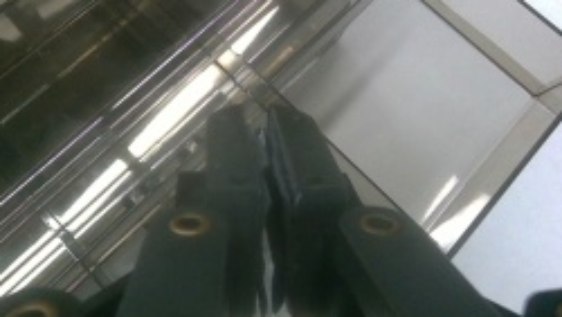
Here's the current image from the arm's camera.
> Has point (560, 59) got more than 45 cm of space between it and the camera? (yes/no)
no
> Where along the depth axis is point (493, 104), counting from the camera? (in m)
0.256 m
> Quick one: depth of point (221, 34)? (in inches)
5.1 in
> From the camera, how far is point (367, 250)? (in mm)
69 mm
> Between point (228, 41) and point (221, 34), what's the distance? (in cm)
0.3 cm
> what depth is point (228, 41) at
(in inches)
5.2 in
